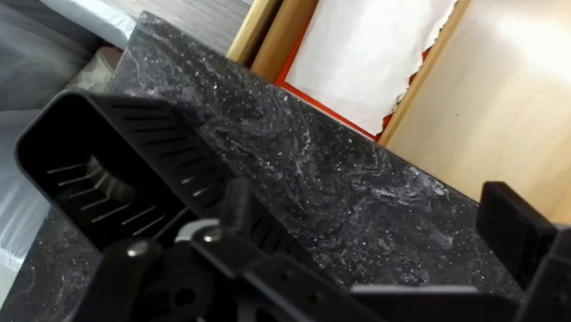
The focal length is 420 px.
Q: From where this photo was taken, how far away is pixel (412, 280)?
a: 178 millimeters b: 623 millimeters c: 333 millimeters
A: c
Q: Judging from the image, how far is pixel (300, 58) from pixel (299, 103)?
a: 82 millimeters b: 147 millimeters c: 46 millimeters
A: b
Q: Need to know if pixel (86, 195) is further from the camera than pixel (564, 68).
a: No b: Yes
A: a
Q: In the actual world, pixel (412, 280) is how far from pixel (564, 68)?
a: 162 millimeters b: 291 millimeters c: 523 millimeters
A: b
